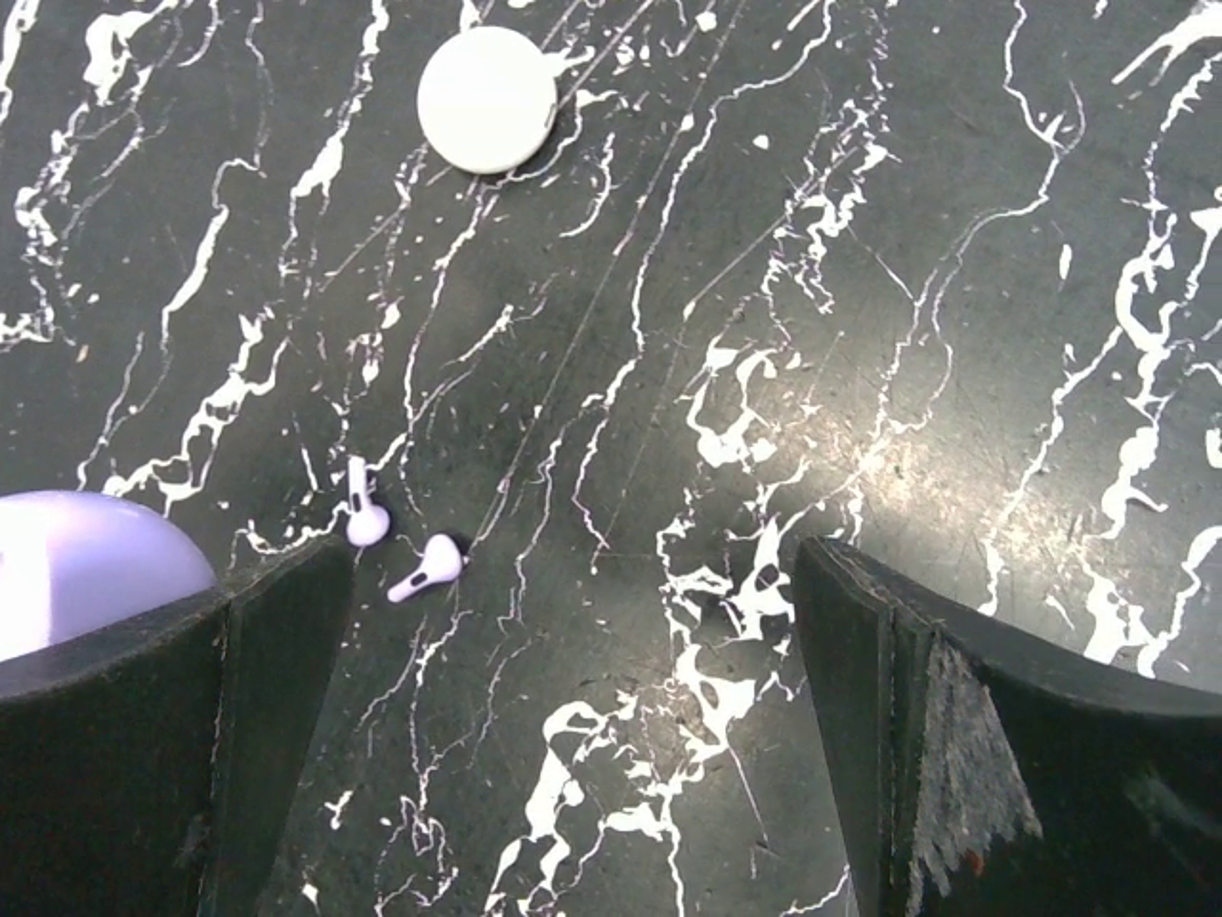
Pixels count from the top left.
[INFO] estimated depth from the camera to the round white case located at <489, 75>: 259 mm.
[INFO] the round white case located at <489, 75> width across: 50 mm.
